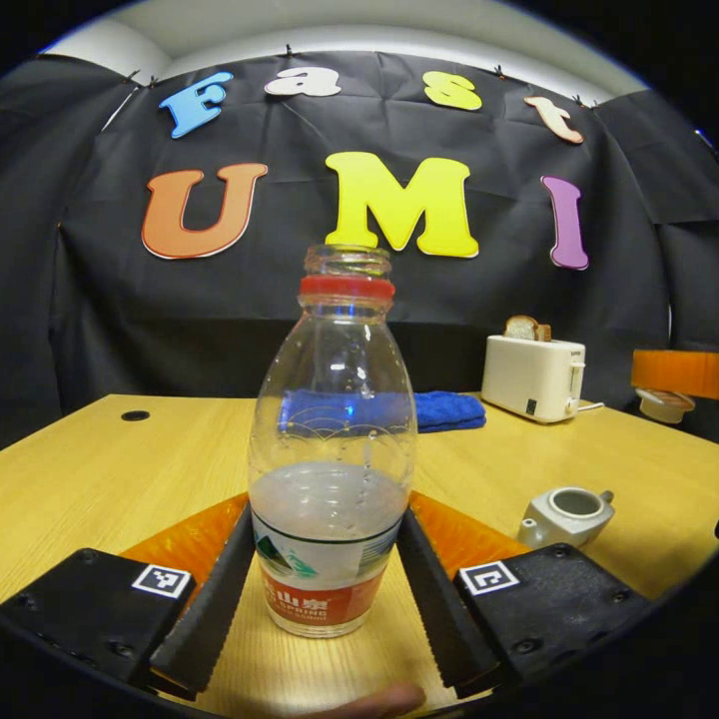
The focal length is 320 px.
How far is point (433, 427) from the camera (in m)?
0.447
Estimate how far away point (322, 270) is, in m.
0.098
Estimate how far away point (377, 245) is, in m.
0.594
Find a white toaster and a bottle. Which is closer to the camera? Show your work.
White toaster: pixel (533, 370), depth ≈ 46.4 cm
Bottle: pixel (334, 422), depth ≈ 9.3 cm
Compare the depths: 9.3 < 46.4
Closer: bottle
